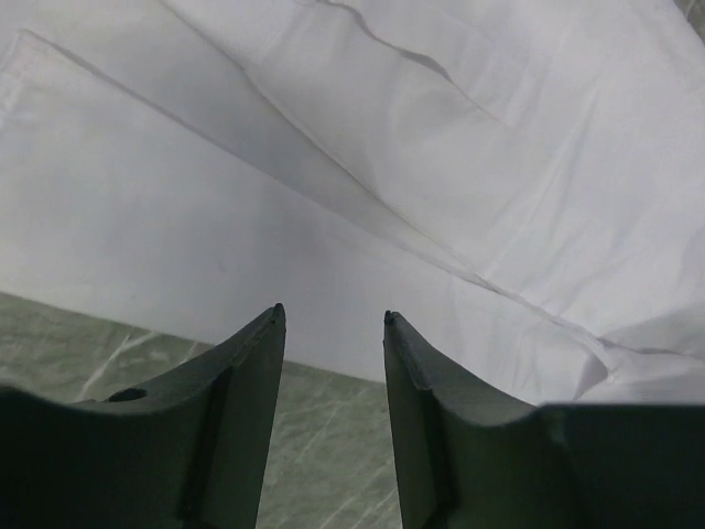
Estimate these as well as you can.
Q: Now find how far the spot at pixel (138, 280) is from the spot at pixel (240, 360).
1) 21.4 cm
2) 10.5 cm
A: 2
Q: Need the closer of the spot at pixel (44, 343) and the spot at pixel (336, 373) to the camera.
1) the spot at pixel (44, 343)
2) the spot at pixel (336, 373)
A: 1
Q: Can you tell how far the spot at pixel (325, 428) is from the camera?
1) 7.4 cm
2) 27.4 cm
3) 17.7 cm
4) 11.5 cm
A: 2
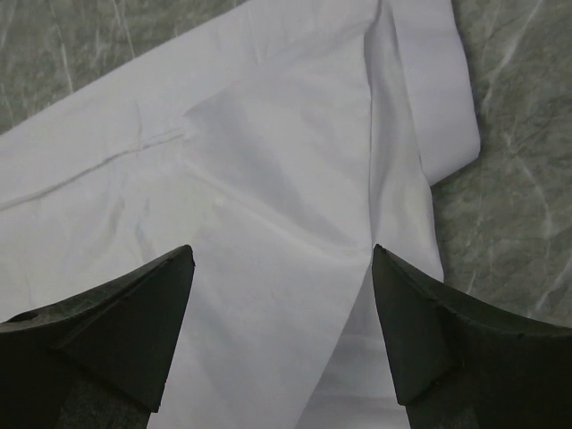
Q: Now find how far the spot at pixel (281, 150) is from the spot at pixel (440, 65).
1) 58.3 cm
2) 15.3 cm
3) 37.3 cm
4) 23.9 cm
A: 2
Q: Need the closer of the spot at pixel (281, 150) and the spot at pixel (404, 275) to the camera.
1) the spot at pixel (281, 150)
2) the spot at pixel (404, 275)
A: 2
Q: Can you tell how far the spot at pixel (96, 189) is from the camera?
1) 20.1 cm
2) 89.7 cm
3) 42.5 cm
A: 3
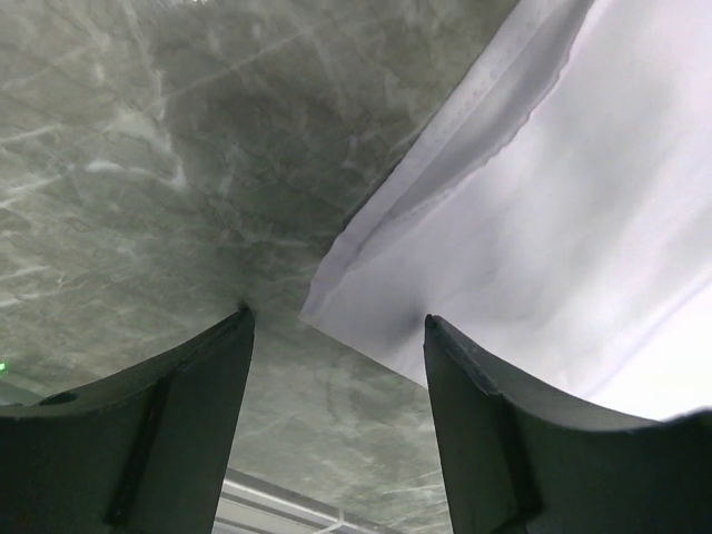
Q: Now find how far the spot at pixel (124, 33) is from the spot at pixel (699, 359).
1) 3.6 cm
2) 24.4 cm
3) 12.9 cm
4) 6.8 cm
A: 2
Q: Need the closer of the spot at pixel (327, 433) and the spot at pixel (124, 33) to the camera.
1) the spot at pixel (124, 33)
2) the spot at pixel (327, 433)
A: 1
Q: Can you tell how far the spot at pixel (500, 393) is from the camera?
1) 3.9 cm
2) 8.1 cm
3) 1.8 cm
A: 2
